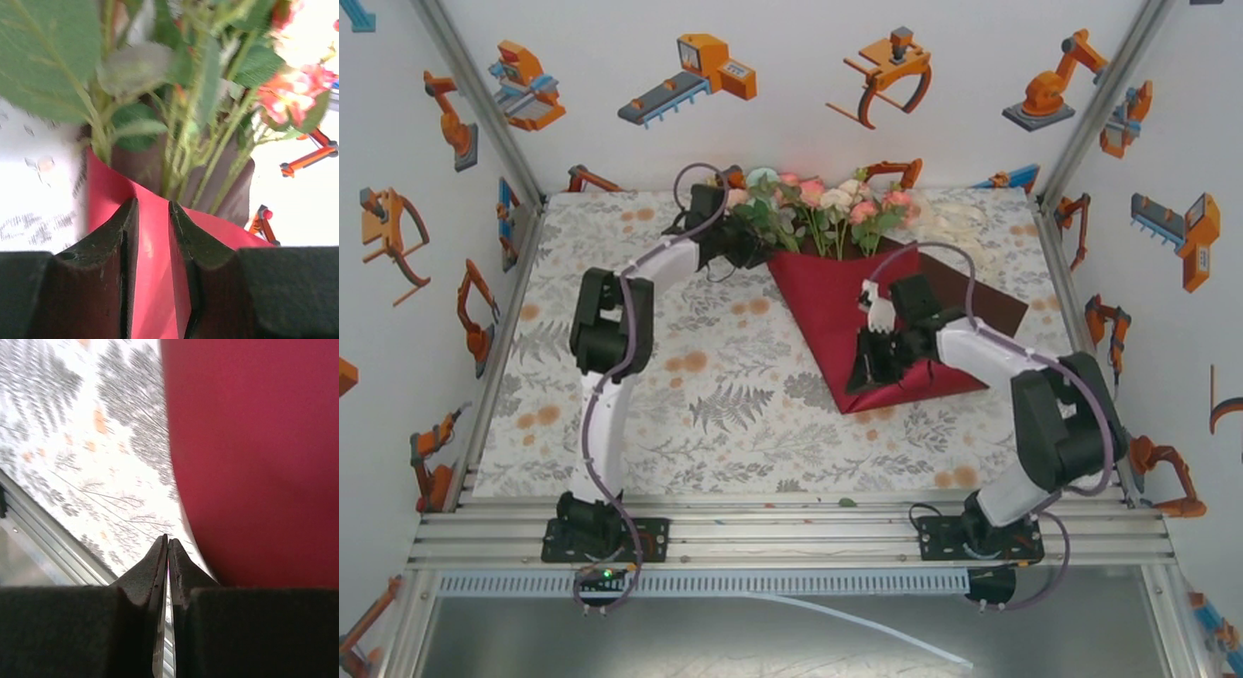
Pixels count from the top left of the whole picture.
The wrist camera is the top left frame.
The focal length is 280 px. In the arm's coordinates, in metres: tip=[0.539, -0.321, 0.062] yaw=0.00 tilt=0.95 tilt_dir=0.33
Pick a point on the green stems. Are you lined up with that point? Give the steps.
Green stems: at (196, 106)
Where the gripper would land, going straight down: (140, 198)
Offset right in the picture ≈ 0.037 m
Offset up in the picture ≈ 0.044 m
Picture right, in the arm's axes = (cos(yaw), sin(yaw)) = (cos(0.00), sin(0.00)) = (1.000, 0.000)
Picture up, in the arm's axes = (-sin(yaw), cos(yaw)) = (0.000, 1.000)
Move = offset right · picture right + offset up · picture up = 0.037 · (1.000, 0.000) + 0.044 · (0.000, 1.000) = (0.037, 0.044) m
Goal = tip + move = (0.539, -0.321) + (0.037, 0.044) = (0.576, -0.277) m
Distance to move = √(0.037² + 0.044²) = 0.057 m
Lined up (within 0.02 m)? 0.057 ≥ 0.02, so no
